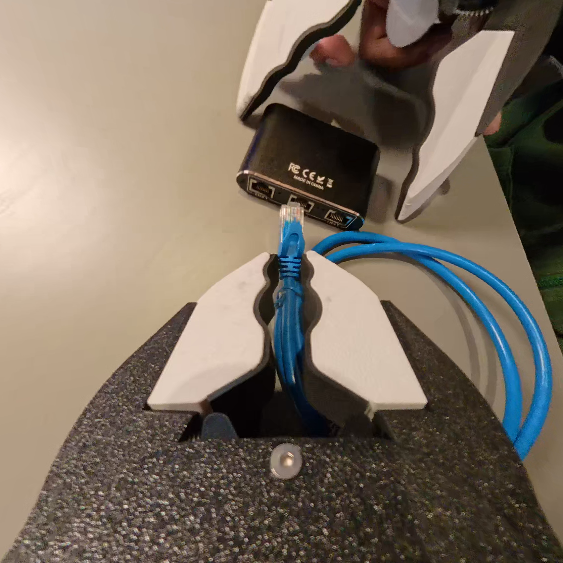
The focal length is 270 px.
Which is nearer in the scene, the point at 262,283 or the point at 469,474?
the point at 469,474

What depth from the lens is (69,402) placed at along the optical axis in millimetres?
125

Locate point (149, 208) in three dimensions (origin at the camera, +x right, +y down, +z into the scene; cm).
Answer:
(-7.3, -4.0, 15.1)

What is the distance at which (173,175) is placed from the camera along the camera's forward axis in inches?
6.19

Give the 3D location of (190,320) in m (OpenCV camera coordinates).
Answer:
(-0.029, 0.012, 0.087)

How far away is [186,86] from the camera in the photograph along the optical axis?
17.2 centimetres

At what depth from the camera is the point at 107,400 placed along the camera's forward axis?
2.56 inches

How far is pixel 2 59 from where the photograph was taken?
6.09 inches

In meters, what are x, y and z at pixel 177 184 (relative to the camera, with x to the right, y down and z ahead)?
(-0.060, -0.056, 0.157)

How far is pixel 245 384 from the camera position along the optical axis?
6.9 centimetres

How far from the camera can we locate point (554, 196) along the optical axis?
0.19 metres

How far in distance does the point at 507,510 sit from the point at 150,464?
0.06 metres

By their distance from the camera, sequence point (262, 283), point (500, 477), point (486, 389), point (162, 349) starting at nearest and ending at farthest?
1. point (500, 477)
2. point (162, 349)
3. point (262, 283)
4. point (486, 389)

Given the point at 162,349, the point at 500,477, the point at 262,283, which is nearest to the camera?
the point at 500,477

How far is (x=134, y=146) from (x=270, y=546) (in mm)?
185

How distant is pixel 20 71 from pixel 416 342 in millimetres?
245

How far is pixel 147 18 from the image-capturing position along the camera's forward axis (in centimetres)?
17.8

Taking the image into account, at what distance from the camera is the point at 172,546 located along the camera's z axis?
0.135 ft

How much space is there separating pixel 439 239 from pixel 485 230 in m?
0.04

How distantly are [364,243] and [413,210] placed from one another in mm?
36

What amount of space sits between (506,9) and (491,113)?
1.52 inches

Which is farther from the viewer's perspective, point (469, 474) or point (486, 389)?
point (486, 389)
